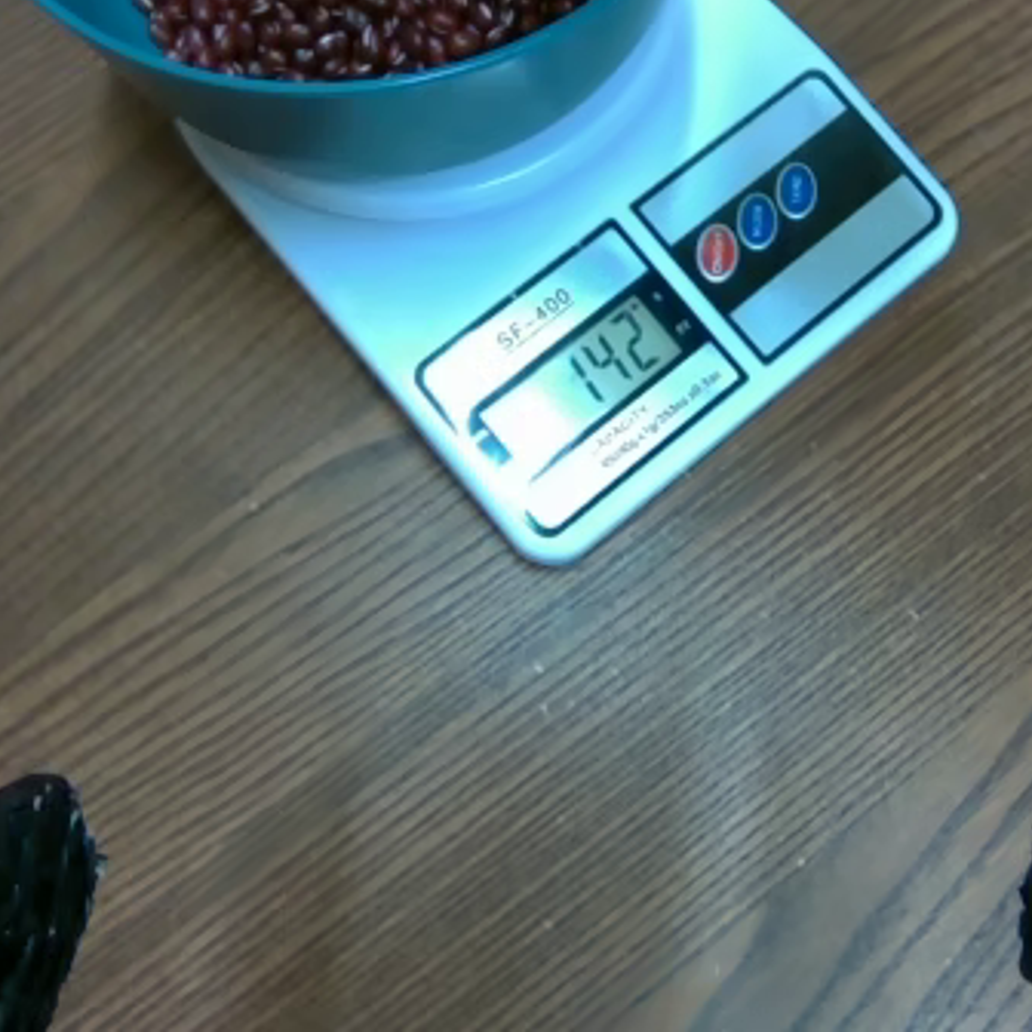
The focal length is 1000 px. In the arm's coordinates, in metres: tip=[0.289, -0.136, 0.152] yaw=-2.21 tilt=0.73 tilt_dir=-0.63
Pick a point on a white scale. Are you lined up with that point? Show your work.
White scale: at (585, 290)
Going straight down, the gripper lands at: (582, 790)
Error right in the image ≈ 0.001 m
Error up in the image ≈ 0.125 m
Image right, in the arm's axes = (cos(yaw), sin(yaw)) = (cos(-2.21), sin(-2.21)) = (-0.597, -0.803)
Image up, in the arm's axes = (-sin(yaw), cos(yaw)) = (0.803, -0.597)
Move = error right × image right + error up × image up = 0.001 × (-0.597, -0.803) + 0.125 × (0.803, -0.597) = (0.100, -0.075) m
Goal = tip + move = (0.289, -0.136) + (0.100, -0.075) = (0.389, -0.211) m
Distance to move = √(0.100² + (-0.075)²) = 0.125 m
Lined up (within 0.02 m)? 0.125 ≥ 0.02, so no
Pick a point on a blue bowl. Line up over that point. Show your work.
Blue bowl: at (428, 121)
Going straight down, the gripper lands at: (582, 790)
Error right in the image ≈ -0.031 m
Error up in the image ≈ 0.132 m
Image right, in the arm's axes = (cos(yaw), sin(yaw)) = (cos(-2.21), sin(-2.21)) = (-0.597, -0.803)
Image up, in the arm's axes = (-sin(yaw), cos(yaw)) = (0.803, -0.597)
Move = error right × image right + error up × image up = -0.031 × (-0.597, -0.803) + 0.132 × (0.803, -0.597) = (0.125, -0.054) m
Goal = tip + move = (0.289, -0.136) + (0.125, -0.054) = (0.414, -0.190) m
Distance to move = √(0.125² + (-0.054)²) = 0.136 m
Lined up to begin with (within 0.02 m)? 0.136 ≥ 0.02, so no
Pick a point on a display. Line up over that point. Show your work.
Display: at (618, 354)
Going straight down, the gripper lands at: (582, 790)
Error right in the image ≈ 0.009 m
Error up in the image ≈ 0.109 m
Image right, in the arm's axes = (cos(yaw), sin(yaw)) = (cos(-2.21), sin(-2.21)) = (-0.597, -0.803)
Image up, in the arm's axes = (-sin(yaw), cos(yaw)) = (0.803, -0.597)
Move = error right × image right + error up × image up = 0.009 × (-0.597, -0.803) + 0.109 × (0.803, -0.597) = (0.082, -0.072) m
Goal = tip + move = (0.289, -0.136) + (0.082, -0.072) = (0.371, -0.208) m
Distance to move = √(0.082² + (-0.072)²) = 0.109 m
Lined up to begin with (within 0.02 m)? 0.109 ≥ 0.02, so no
